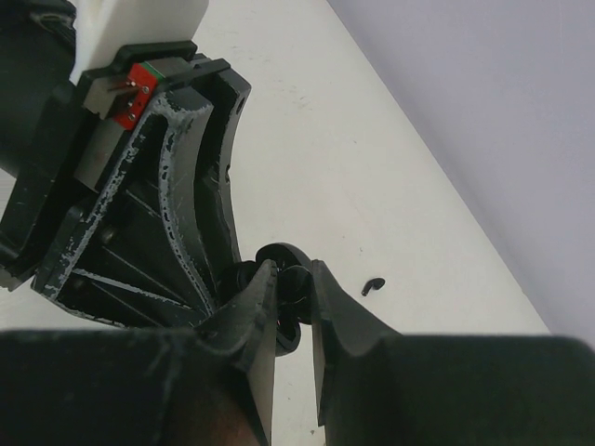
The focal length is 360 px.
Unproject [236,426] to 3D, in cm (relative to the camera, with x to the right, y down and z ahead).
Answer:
(-1.0, 3.3, 5.9)

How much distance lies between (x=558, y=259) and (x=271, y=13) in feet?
1.964

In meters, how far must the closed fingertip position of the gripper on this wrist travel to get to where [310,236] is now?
0.262

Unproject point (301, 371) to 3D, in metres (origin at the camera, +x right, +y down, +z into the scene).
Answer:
(0.003, 0.135, 0.335)

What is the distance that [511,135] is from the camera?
562mm

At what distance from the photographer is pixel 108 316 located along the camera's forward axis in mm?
150

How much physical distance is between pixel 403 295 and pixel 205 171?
1.179 feet

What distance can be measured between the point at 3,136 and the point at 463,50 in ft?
2.062

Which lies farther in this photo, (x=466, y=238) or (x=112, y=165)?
(x=466, y=238)

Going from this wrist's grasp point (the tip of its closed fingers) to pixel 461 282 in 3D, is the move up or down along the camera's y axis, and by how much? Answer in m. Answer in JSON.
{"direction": "down", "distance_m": 0.066}

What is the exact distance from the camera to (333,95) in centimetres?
55.3

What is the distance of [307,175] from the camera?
449 millimetres

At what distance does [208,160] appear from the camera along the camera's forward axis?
0.153 metres

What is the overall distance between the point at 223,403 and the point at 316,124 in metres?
0.481

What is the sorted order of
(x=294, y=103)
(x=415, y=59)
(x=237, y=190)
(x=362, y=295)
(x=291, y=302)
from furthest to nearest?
(x=415, y=59) → (x=294, y=103) → (x=362, y=295) → (x=237, y=190) → (x=291, y=302)

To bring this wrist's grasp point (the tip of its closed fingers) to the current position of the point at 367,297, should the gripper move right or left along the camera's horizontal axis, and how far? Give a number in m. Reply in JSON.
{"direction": "right", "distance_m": 0.081}

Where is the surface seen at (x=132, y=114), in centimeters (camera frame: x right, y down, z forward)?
(-4.9, -3.3, 10.5)

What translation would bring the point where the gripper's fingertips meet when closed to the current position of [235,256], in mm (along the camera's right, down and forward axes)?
(-29, -3, 26)

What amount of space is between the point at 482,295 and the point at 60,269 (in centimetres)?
55.7

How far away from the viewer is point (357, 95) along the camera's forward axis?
1.938 feet

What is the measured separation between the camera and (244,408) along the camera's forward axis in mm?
60

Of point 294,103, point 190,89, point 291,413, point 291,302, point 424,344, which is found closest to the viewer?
point 424,344

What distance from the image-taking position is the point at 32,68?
0.114 meters

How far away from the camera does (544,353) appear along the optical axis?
0.109 feet

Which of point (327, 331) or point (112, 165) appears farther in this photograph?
point (112, 165)

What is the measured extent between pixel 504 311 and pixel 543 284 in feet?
0.362

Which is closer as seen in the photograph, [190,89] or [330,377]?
[330,377]
